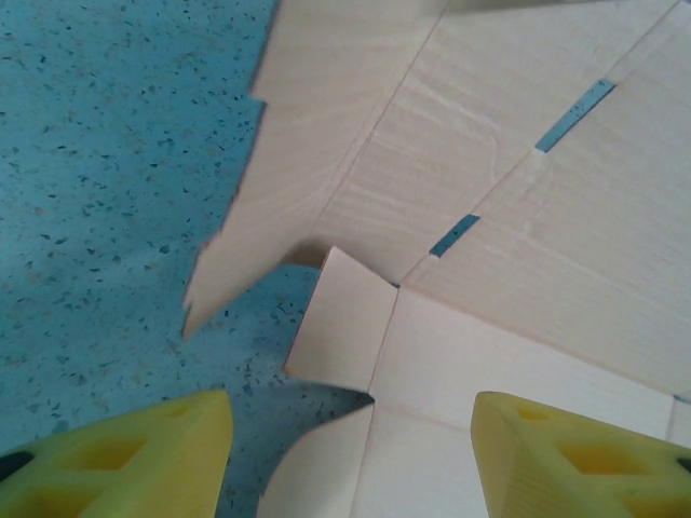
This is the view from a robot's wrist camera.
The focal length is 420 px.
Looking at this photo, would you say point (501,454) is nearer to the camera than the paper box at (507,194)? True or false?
True.
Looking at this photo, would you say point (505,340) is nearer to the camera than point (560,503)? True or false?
False.
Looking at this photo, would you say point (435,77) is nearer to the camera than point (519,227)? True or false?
True.
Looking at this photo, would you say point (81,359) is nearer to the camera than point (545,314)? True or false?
True.
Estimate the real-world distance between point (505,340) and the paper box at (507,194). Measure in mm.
Around 72 mm.
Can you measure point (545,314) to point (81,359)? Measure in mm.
Around 159 mm.
